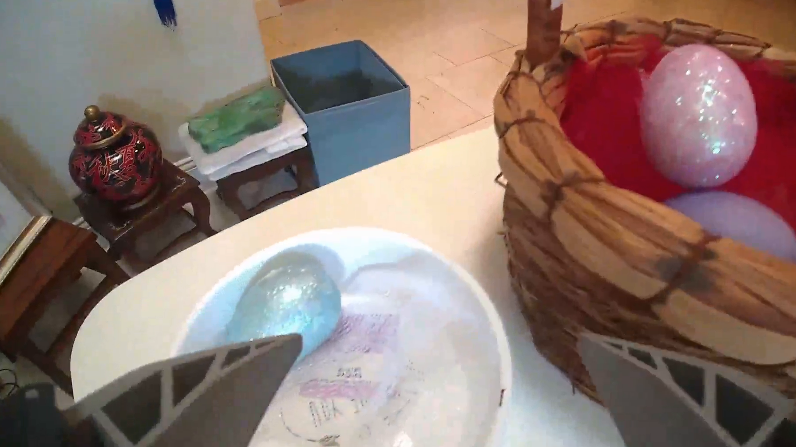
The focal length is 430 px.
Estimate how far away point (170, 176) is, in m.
1.040
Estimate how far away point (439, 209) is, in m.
0.296
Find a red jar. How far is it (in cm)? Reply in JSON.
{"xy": [117, 163], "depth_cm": 87.0}
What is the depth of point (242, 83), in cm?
125.0
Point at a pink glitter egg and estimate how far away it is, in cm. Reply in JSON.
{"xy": [698, 115], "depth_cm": 13.6}
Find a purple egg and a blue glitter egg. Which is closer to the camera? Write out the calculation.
Purple egg: at (731, 221), depth ≈ 13.0 cm
Blue glitter egg: at (282, 309), depth ≈ 18.0 cm
Comparison: 13.0 < 18.0
Closer: purple egg
